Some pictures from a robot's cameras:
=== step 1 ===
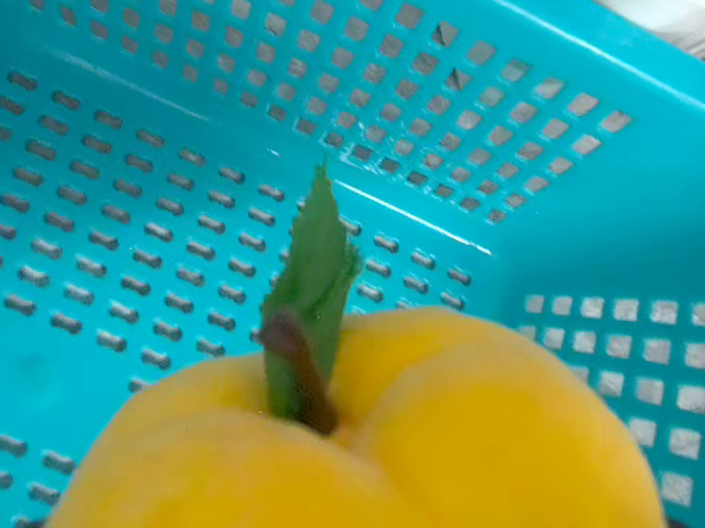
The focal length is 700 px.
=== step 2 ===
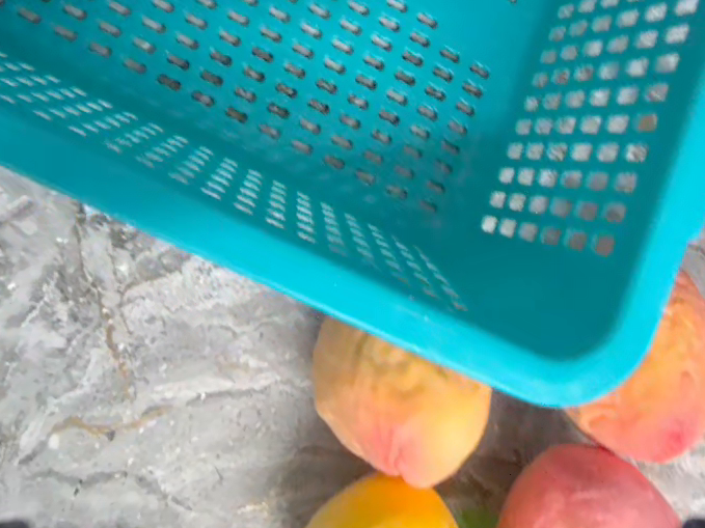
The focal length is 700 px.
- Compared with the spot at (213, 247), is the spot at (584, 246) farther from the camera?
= Yes
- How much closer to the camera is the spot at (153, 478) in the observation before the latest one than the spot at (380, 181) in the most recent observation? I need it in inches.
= 9.1
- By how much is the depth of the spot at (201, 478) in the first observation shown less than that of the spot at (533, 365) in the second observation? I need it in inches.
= 5.5
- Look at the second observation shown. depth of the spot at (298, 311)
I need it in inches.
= 11.9
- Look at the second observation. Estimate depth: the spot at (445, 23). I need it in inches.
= 11.9
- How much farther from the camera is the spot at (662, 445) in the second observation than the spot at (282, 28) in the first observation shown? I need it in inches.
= 2.6
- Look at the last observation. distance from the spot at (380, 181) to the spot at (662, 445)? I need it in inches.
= 5.7
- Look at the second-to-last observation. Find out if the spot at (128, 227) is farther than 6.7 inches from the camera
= Yes
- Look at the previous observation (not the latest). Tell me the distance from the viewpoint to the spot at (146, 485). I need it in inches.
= 2.8
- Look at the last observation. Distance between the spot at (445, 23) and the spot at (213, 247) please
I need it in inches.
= 6.6
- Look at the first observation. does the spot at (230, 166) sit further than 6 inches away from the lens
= Yes
